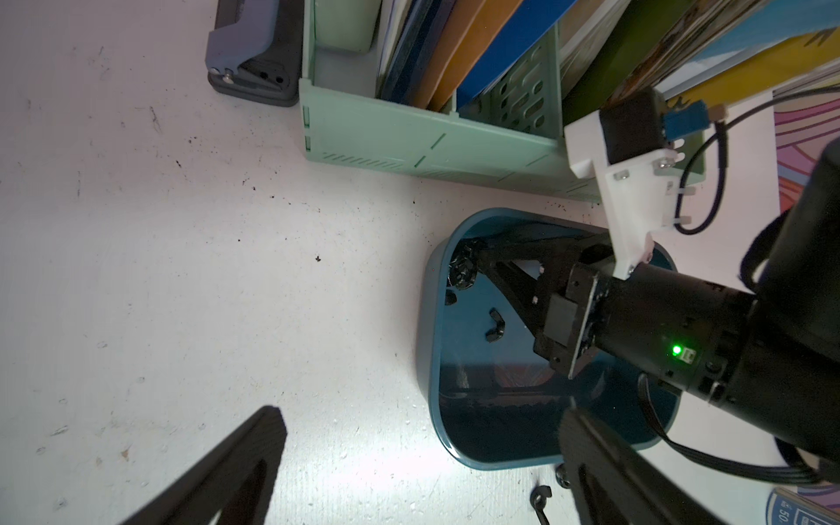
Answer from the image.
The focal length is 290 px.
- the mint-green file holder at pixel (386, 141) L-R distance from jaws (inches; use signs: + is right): -0.9
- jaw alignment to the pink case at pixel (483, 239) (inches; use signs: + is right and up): Not in the image
